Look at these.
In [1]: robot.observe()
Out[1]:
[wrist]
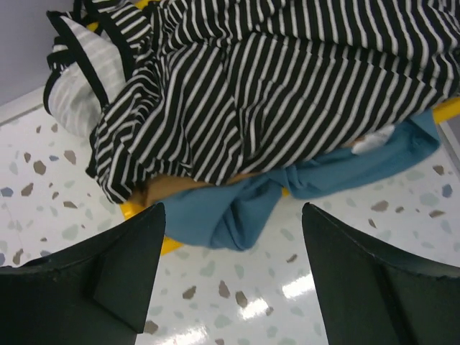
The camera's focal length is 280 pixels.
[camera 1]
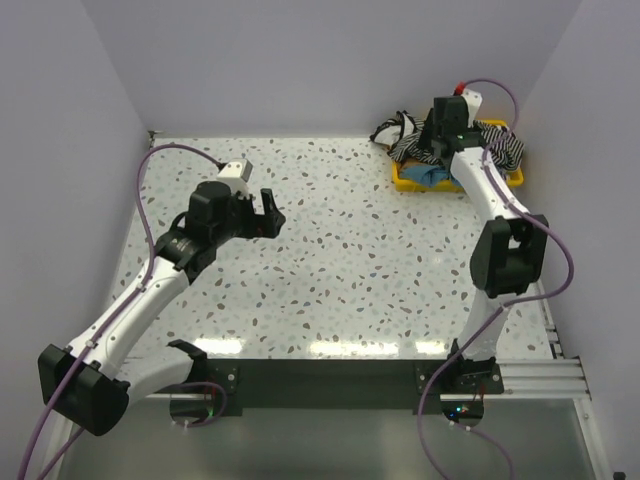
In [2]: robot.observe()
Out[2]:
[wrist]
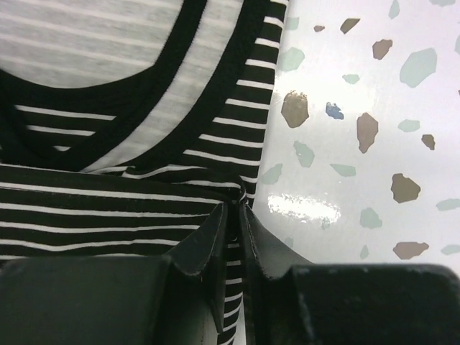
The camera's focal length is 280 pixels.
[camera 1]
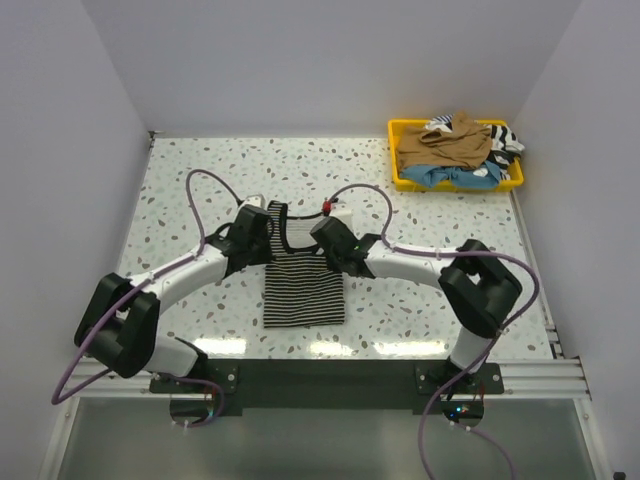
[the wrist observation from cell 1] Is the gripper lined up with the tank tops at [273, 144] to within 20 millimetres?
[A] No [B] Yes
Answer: [A]
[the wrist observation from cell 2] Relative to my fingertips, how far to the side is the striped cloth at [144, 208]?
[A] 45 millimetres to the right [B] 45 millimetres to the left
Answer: [B]
